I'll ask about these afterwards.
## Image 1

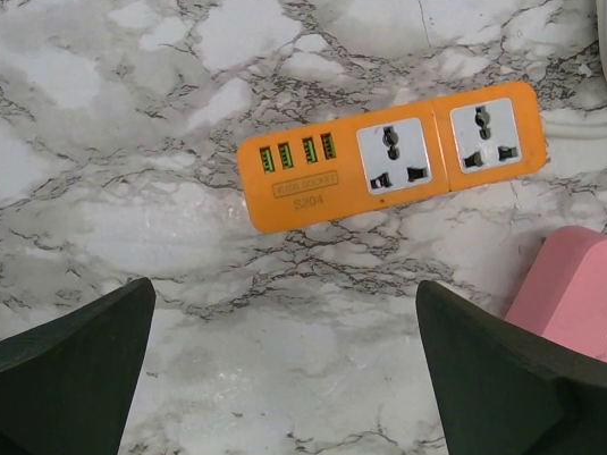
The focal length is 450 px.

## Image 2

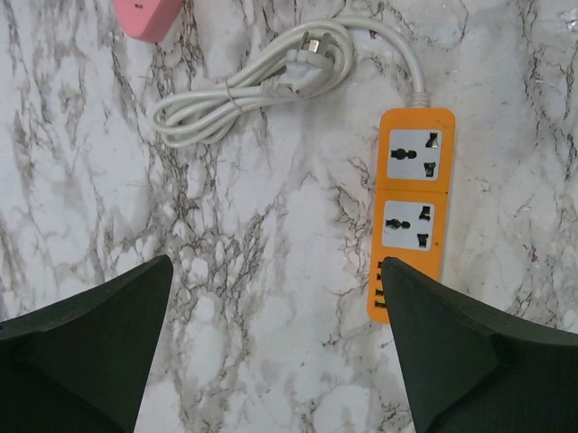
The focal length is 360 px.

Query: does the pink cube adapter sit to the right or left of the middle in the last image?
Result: left
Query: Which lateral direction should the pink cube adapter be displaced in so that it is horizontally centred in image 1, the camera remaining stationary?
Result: left
